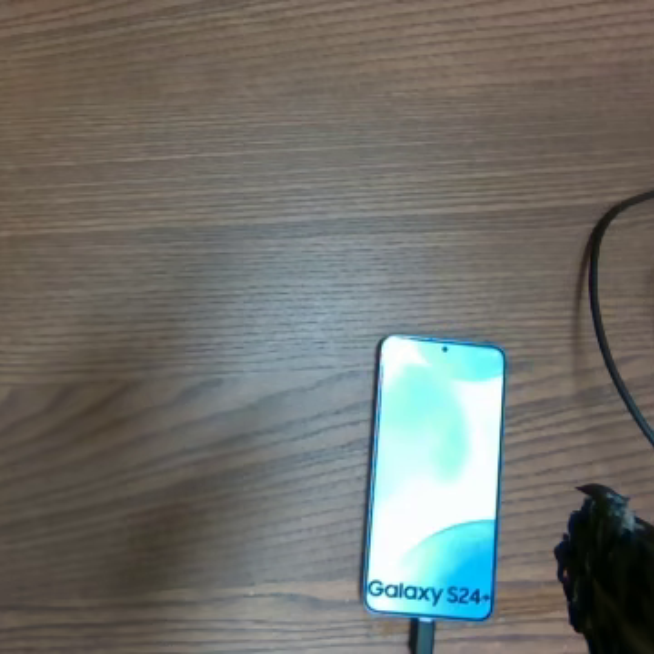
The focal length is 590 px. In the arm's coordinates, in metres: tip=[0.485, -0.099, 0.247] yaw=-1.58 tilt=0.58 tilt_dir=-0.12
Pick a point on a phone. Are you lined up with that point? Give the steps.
Phone: pixel (435, 475)
Going straight down, the gripper lands at: (211, 440)
Offset right in the picture ≈ 0.129 m
Offset up in the picture ≈ -0.019 m
Picture right, in the arm's axes = (cos(yaw), sin(yaw)) = (cos(-1.58), sin(-1.58)) = (-0.009, -1.000)
Picture up, in the arm's axes = (-sin(yaw), cos(yaw)) = (1.000, -0.009)
Move = offset right × picture right + offset up × picture up = 0.129 × (-0.009, -1.000) + (-0.019) × (1.000, -0.009) = (-0.020, -0.129) m
Target = tip + move = (0.485, -0.099) + (-0.020, -0.129) = (0.465, -0.228) m
Distance to move = √((-0.020)² + (-0.129)²) = 0.131 m
Lined up (within 0.02 m)? 0.131 ≥ 0.02, so no
